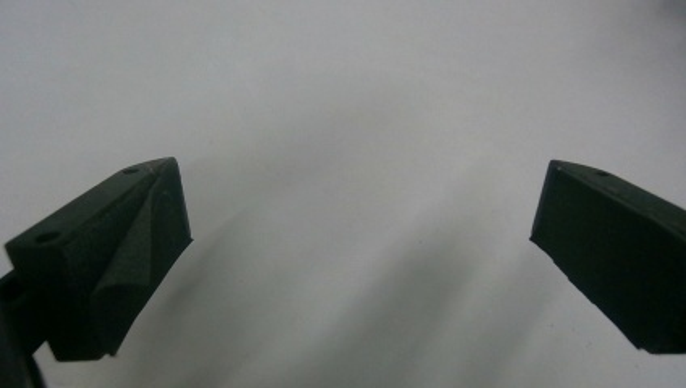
[INFO] camera-to-point (665, 319) distance: 2.4 inches
[INFO] point (225, 165) depth (from camera): 4.5 inches
[INFO] point (146, 214) camera distance: 2.7 inches
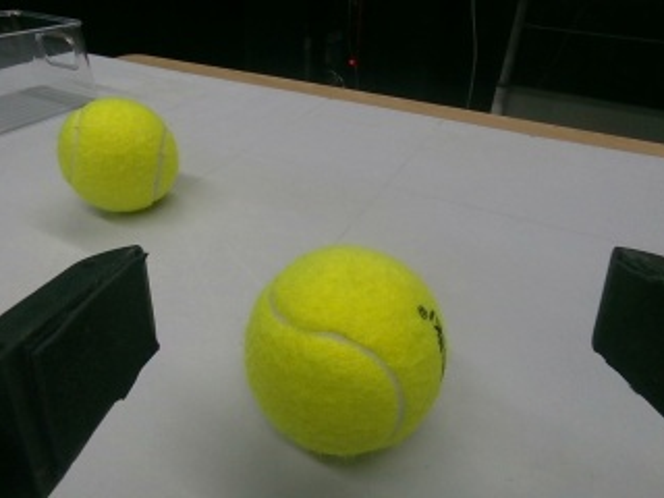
[INFO] camera-to-point (21, 115) distance: 15.0 inches
[INFO] point (129, 243) depth (from camera): 9.9 inches
[INFO] point (395, 81) camera distance: 68.5 inches
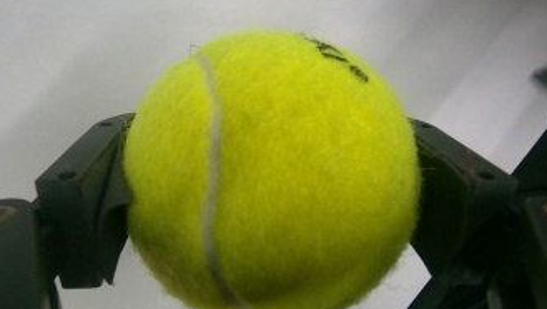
[INFO] camera-to-point (373, 225) distance: 2.3 inches
[INFO] point (216, 245) depth (from camera): 2.2 inches
[INFO] point (9, 175) camera distance: 5.4 inches
